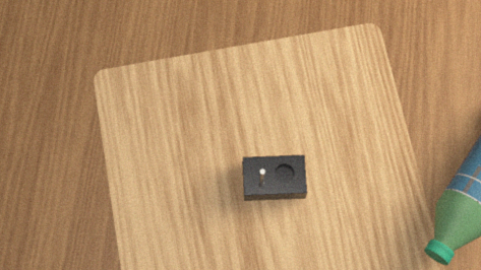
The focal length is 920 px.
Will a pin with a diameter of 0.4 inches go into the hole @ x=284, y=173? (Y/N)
Y

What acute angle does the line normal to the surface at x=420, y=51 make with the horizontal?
90°

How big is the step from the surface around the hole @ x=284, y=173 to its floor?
0.6 inches

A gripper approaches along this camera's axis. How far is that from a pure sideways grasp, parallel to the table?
73°

